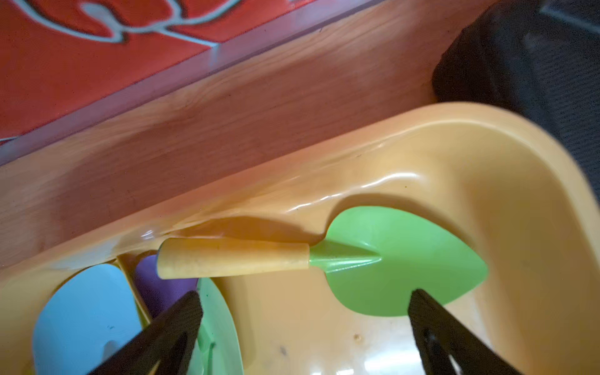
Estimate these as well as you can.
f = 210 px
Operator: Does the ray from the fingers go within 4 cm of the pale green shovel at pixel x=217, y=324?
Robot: No.
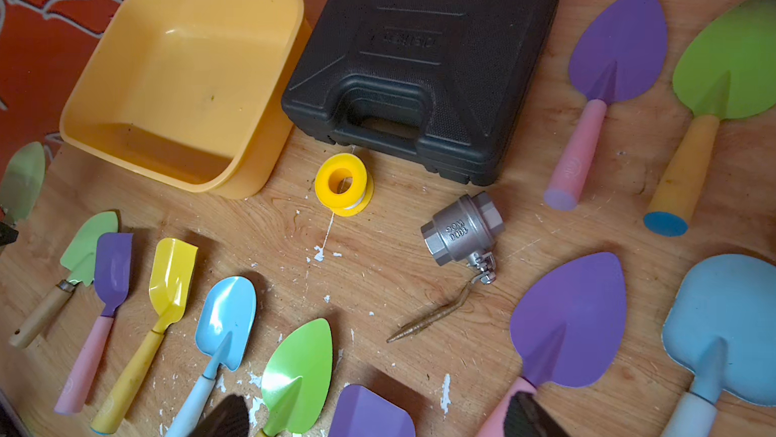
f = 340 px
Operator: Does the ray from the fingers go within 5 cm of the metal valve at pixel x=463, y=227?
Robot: No.
